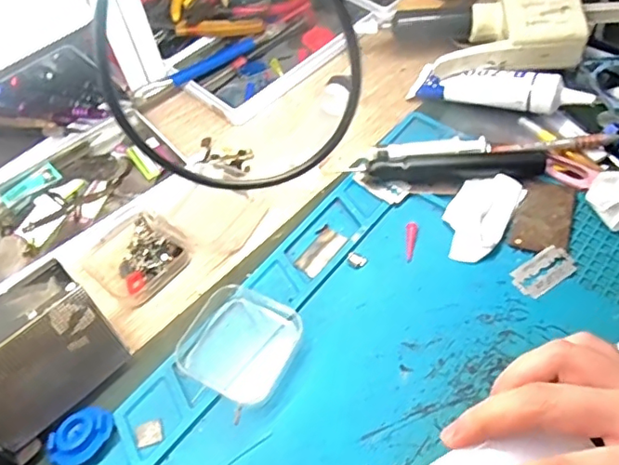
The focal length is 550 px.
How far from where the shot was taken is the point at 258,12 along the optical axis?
0.518 metres

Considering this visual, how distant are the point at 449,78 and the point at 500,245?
156mm

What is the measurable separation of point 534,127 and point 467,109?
0.054 meters

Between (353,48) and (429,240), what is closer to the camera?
(353,48)

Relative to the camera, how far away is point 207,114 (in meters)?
0.470

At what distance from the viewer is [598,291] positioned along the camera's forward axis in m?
0.347

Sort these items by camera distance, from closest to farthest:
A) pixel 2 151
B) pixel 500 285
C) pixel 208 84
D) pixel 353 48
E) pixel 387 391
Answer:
pixel 353 48, pixel 387 391, pixel 500 285, pixel 2 151, pixel 208 84

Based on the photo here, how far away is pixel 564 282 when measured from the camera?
0.350 meters

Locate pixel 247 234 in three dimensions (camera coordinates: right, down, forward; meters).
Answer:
(-0.044, 0.002, 0.392)

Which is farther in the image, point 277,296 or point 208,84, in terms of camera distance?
point 208,84

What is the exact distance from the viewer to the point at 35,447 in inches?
12.17

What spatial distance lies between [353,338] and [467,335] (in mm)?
69

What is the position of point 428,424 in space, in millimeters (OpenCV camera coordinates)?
(66, 107, 307)

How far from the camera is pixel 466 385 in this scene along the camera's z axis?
0.318m

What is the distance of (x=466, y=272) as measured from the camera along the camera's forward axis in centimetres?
36.0

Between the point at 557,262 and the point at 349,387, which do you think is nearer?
the point at 349,387

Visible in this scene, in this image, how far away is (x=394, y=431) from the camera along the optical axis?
306 mm

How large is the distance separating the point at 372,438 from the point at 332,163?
8.27 inches

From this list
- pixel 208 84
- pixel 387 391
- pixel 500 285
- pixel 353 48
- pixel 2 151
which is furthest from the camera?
pixel 208 84

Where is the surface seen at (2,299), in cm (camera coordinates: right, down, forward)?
(-14.9, 3.3, 26.8)

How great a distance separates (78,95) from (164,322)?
22.5cm

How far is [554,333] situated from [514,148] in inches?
5.50

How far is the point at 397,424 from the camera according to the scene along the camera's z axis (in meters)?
0.308
